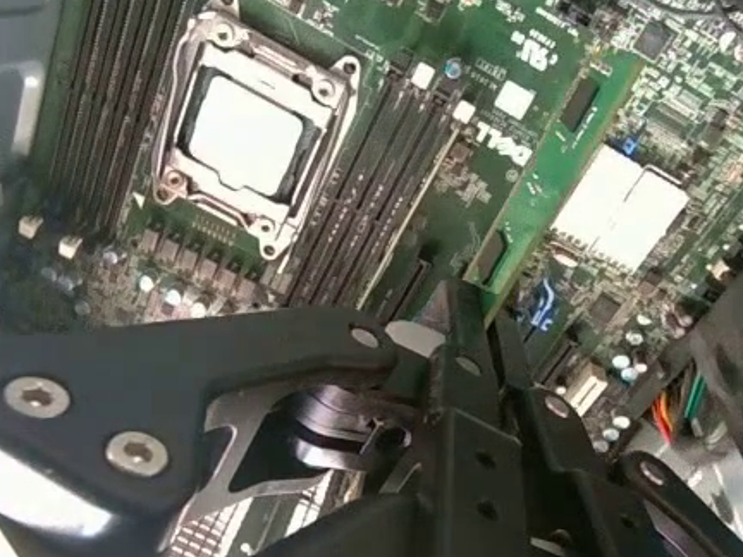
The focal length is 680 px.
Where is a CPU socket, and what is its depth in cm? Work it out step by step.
Location: (257, 122)
Edge pixels: (170, 82), (333, 168)
Apparent span = sqrt((333 - 170)^2 + (168 - 82)^2) = 184 px
Real span ≈ 7.8 cm
Depth = focal length * real span / apparent span = 680 * 7.8 / 184 = 28.8 cm
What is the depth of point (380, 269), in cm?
32.6
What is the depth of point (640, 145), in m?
0.29
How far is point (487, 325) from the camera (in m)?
0.15
